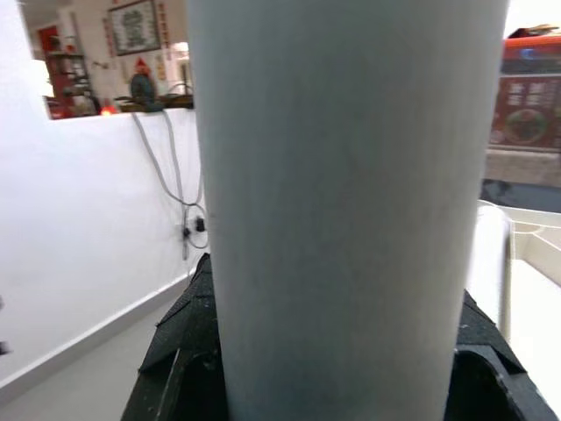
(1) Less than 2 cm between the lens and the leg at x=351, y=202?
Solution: nope
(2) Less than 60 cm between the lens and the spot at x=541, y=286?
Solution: yep
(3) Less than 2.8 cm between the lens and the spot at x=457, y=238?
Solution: nope
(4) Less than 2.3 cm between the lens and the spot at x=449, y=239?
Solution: nope
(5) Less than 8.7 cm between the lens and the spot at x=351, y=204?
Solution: yep
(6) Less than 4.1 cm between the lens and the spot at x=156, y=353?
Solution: nope
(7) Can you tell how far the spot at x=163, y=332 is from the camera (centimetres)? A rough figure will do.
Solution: 7 cm
